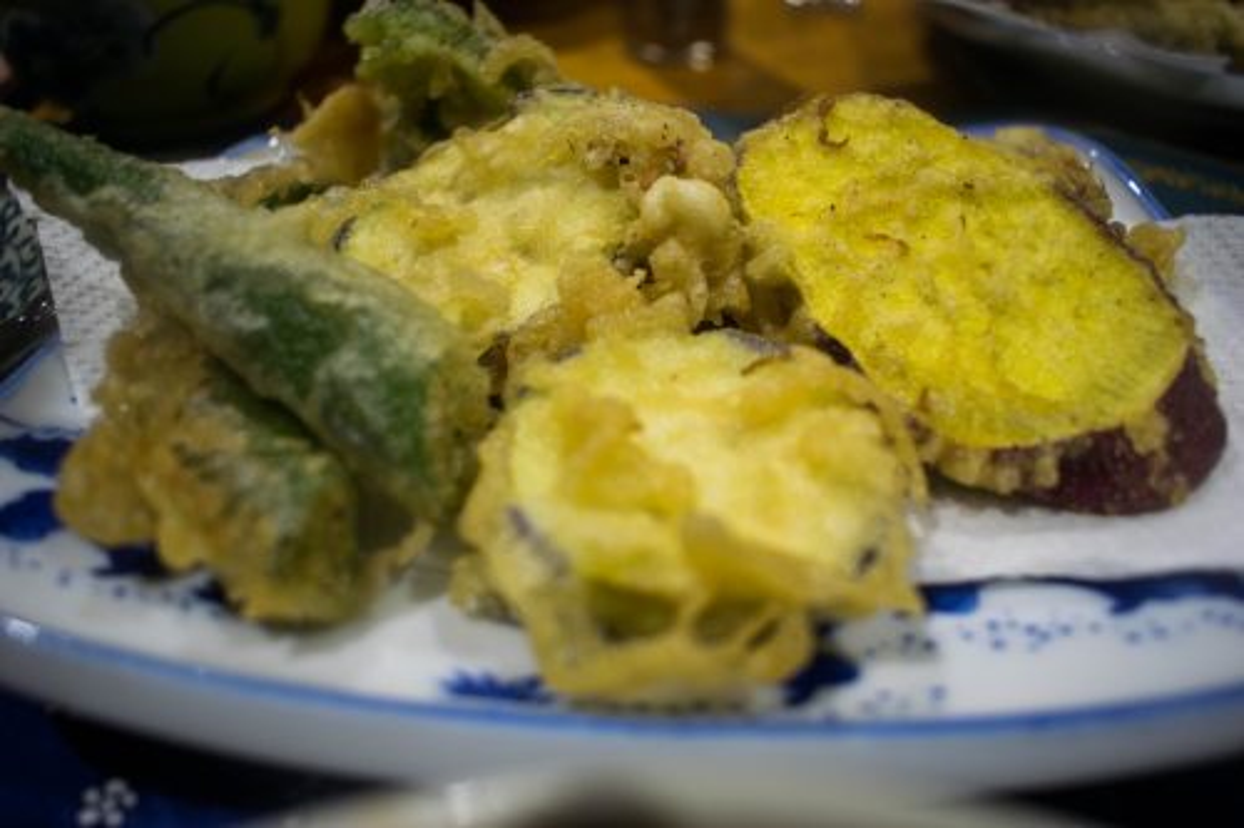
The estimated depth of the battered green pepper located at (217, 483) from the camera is twenty-four centimetres.
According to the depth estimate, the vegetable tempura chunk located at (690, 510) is twenty-three centimetres from the camera.
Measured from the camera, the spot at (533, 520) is twenty-three centimetres away.
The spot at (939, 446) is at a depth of twenty-six centimetres.
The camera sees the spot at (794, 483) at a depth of twenty-four centimetres.
